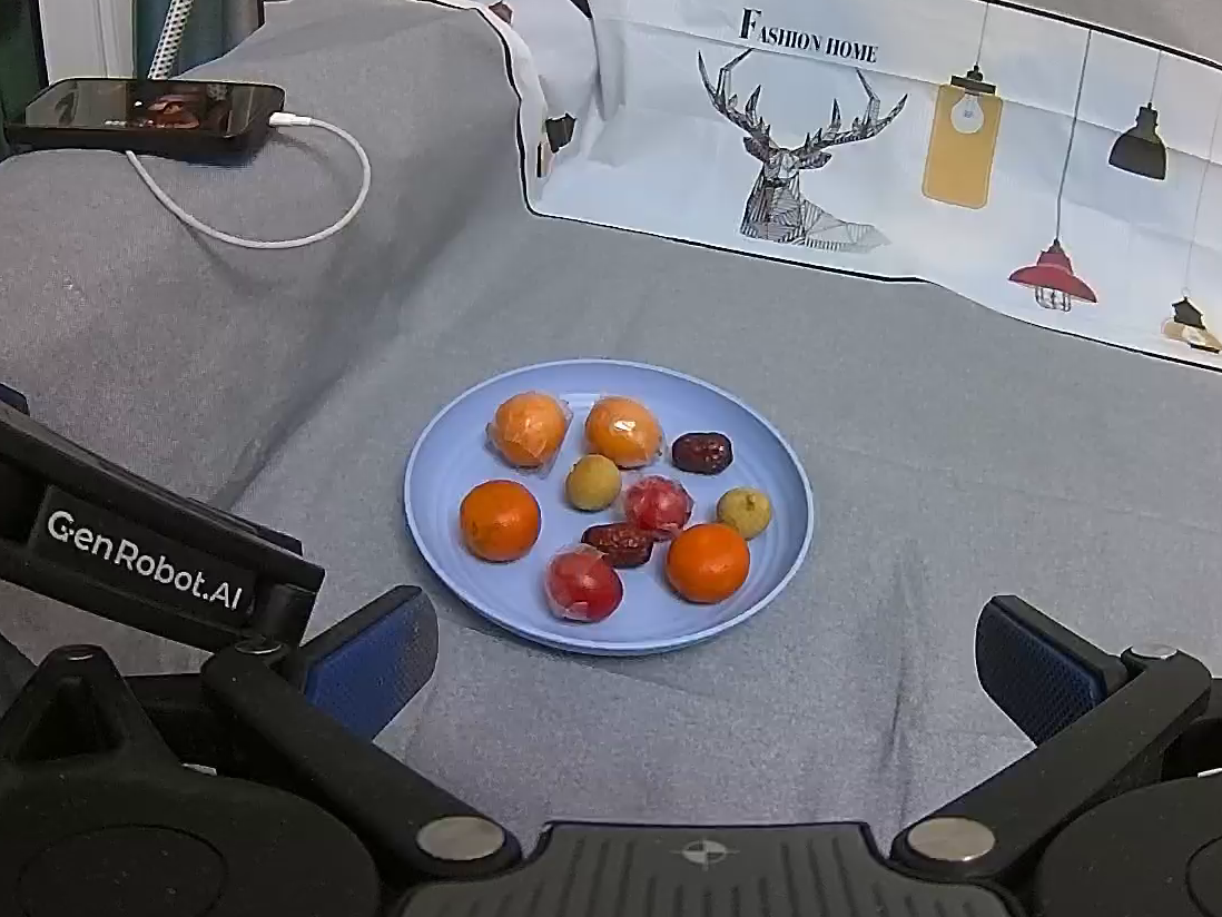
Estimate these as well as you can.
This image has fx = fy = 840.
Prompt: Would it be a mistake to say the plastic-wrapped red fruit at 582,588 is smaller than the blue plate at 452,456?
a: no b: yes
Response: a: no

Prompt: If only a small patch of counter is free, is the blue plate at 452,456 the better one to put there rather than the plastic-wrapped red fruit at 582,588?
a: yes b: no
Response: b: no

